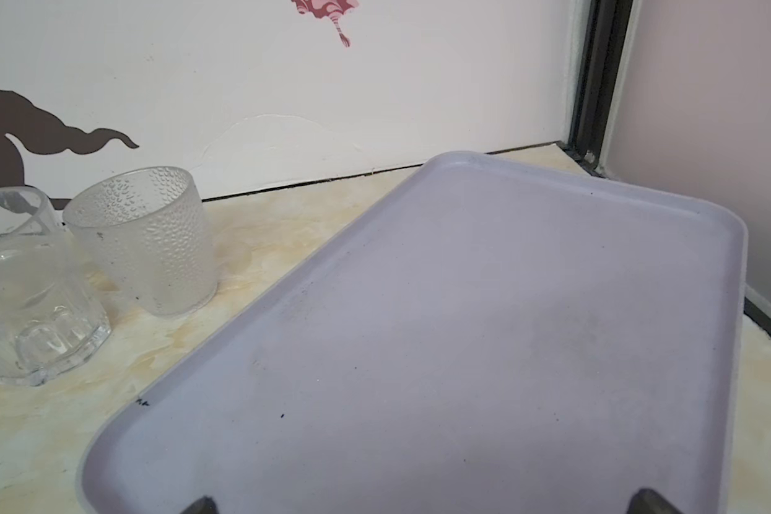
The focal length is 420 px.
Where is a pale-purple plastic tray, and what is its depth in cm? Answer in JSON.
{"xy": [422, 423], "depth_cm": 21.7}
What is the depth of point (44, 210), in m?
0.24
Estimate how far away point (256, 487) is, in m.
0.20
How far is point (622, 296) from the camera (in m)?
0.28
